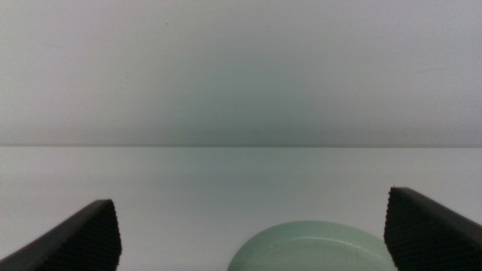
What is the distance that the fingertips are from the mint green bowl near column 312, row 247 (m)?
0.301 m
